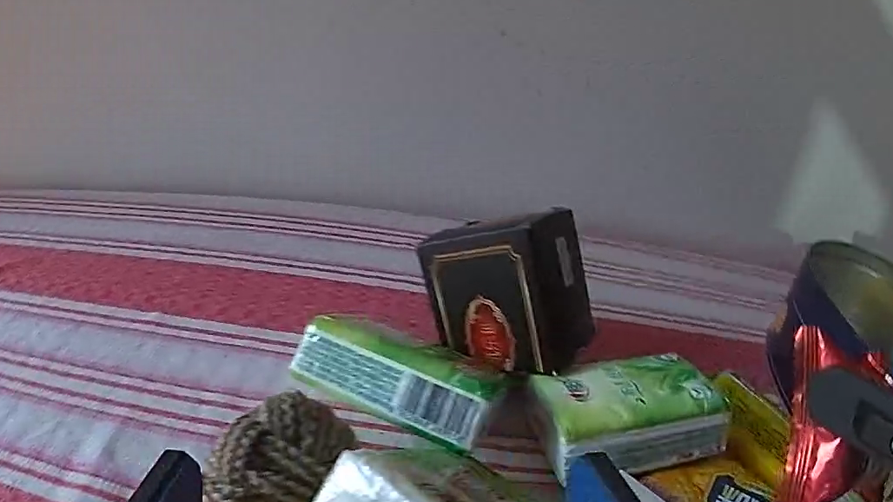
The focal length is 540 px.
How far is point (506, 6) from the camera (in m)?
0.31
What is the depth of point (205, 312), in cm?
26.5
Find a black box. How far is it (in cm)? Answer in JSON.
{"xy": [508, 292], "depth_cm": 20.4}
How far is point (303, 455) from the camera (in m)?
0.15
